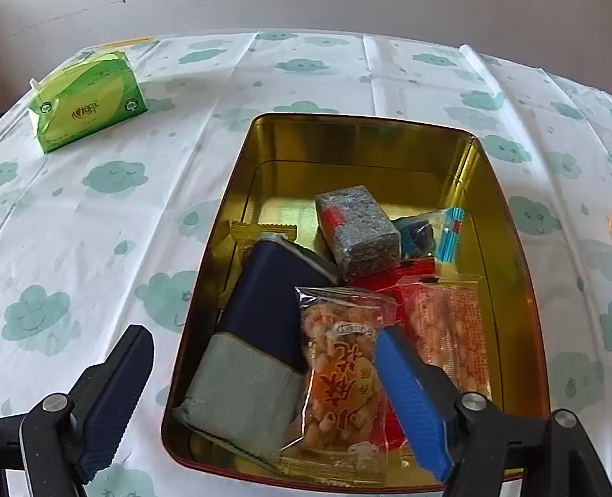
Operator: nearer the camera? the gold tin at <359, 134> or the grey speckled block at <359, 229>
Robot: the grey speckled block
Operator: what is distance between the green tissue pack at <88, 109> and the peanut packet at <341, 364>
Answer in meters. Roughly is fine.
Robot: about 0.35 m
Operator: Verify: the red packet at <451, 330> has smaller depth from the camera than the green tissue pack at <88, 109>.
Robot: yes
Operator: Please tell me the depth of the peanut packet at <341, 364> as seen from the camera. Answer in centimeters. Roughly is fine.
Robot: about 16 cm
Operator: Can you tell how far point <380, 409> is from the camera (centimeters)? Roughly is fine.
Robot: about 15 cm
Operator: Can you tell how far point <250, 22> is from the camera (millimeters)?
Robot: about 1032 mm
